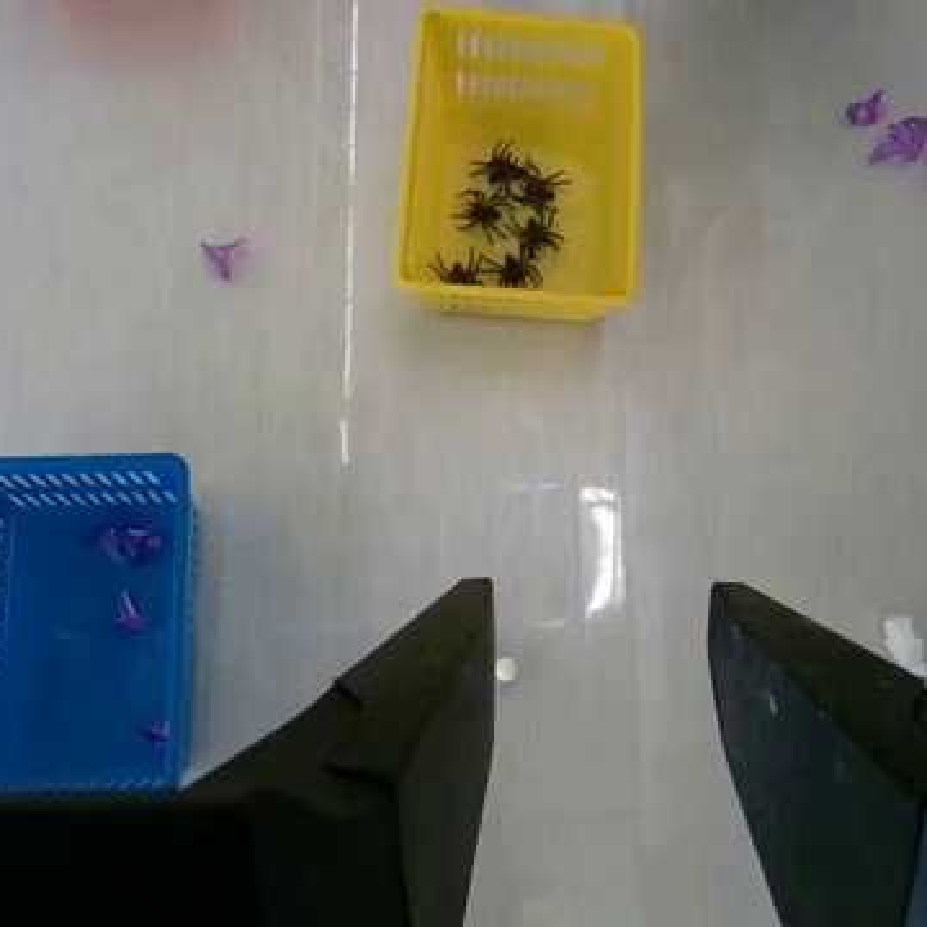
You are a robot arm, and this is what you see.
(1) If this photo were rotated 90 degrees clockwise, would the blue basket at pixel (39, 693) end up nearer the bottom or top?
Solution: top
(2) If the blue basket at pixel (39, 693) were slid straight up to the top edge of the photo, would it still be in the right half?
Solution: no
